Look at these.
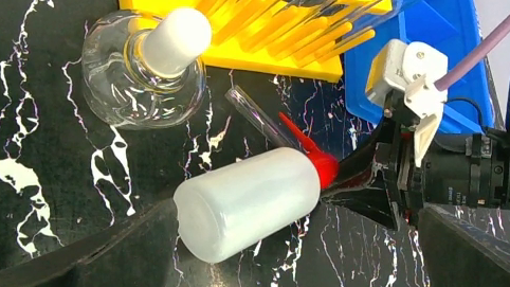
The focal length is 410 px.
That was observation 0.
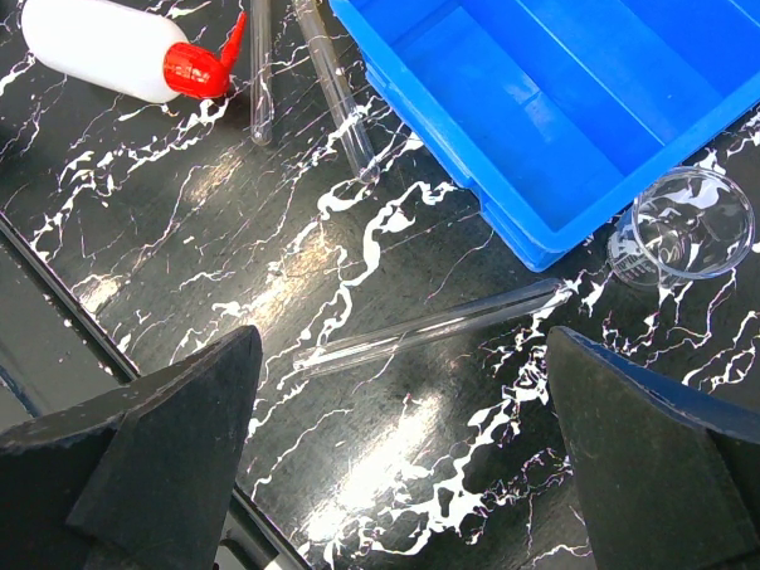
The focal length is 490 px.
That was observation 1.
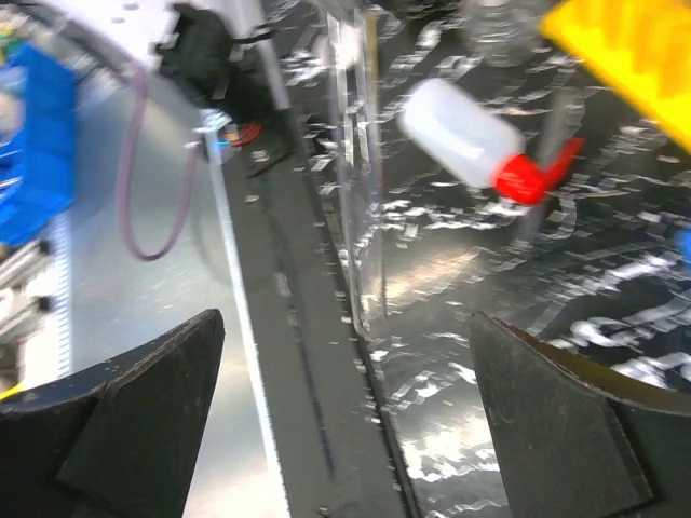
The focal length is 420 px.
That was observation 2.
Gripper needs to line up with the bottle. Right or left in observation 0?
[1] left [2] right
1
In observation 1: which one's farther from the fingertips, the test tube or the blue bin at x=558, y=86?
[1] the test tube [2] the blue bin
2
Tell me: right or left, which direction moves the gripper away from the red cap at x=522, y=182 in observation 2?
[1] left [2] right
1
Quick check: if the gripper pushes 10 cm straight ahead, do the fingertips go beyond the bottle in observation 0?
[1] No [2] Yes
2
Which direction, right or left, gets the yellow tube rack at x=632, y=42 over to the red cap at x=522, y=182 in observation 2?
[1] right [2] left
2
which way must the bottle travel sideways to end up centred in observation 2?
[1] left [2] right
1
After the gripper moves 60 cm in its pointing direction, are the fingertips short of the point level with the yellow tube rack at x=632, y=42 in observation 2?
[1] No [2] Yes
1
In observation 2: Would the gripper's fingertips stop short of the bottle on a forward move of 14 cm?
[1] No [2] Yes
2
